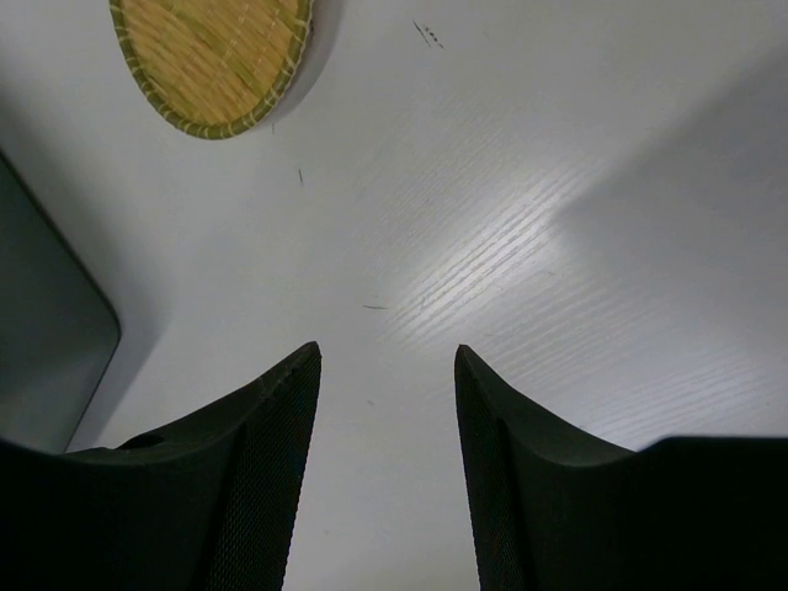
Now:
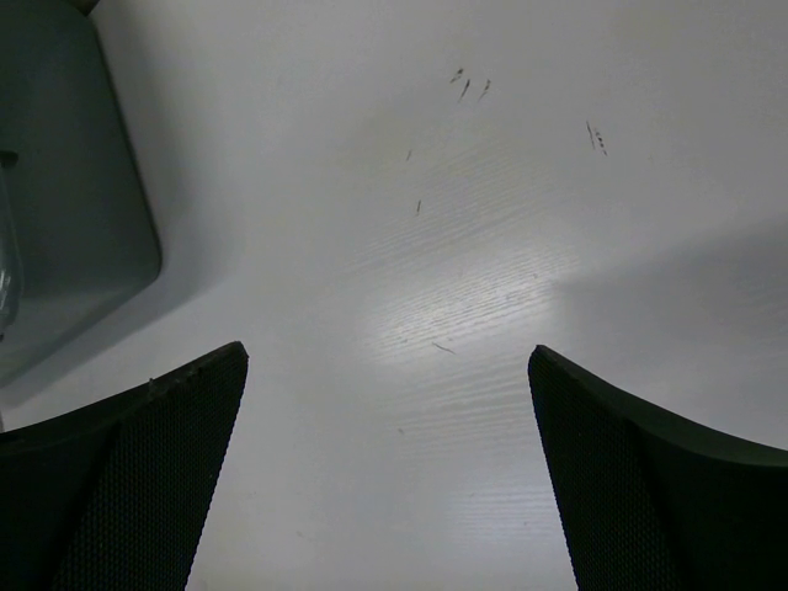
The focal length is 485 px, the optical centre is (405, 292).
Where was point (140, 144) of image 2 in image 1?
[60, 221]
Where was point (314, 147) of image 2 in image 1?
[195, 161]
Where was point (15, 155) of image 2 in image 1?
out of view
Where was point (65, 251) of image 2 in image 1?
[12, 346]
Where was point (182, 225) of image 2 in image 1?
[122, 283]
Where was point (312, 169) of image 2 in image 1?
[201, 184]
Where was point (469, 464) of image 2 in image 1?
[440, 417]
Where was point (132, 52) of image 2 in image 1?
[18, 136]
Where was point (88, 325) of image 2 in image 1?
[85, 406]
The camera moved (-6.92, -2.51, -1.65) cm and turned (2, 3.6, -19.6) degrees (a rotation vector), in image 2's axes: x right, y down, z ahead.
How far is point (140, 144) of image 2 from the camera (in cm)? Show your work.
Match in image 1: (60, 221)
Lens distortion: small
Without the rotation = (60, 221) rotated by (-2, -3.6, 19.6) degrees = (59, 114)
Disparity in x = 59 - 140 = -81 px
Pixels from centre = 59 - 405 = -346 px
Depth = (focal length · move right - pixels from centre · move ahead) / disparity = (485 · (-6.92) - (-346) · (-1.65)) / (-81) = (-3356.2 - 570.9) / (-81) = -3927.1 / (-81) = 48.5 cm
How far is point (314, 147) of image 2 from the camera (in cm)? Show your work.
Match in image 1: (195, 161)
Lens distortion: small
Without the rotation = (195, 161) rotated by (-2, -3.6, 19.6) degrees = (216, 107)
Disparity in x = 216 - 314 = -98 px
Pixels from centre = 216 - 405 = -189 px
Depth = (focal length · move right - pixels from centre · move ahead) / disparity = (485 · (-6.92) - (-189) · (-1.65)) / (-98) = (-3356.2 - 311.85) / (-98) = -3668.05 / (-98) = 37.4 cm
